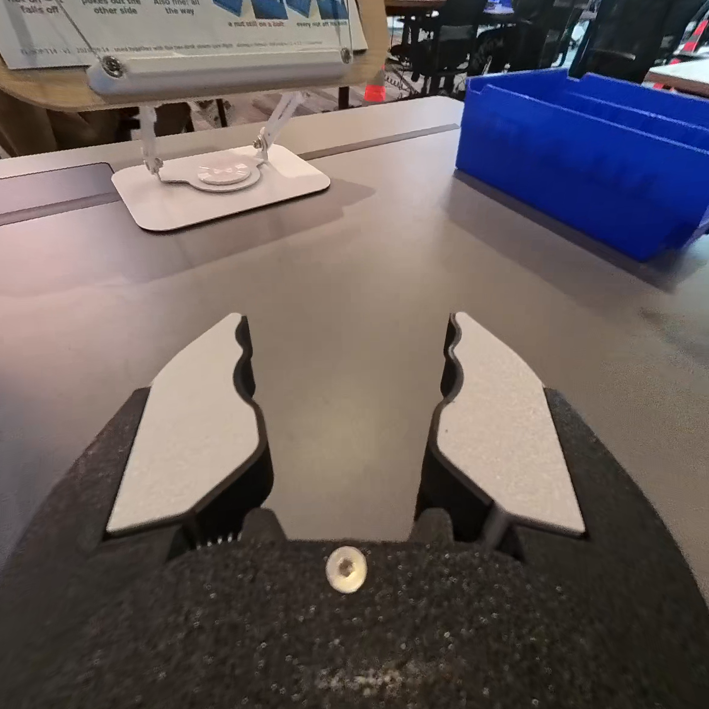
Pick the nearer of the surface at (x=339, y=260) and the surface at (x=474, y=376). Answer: the surface at (x=474, y=376)
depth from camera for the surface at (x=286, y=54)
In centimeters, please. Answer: 26.0 cm
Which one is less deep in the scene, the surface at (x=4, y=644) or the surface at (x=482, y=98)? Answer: the surface at (x=4, y=644)
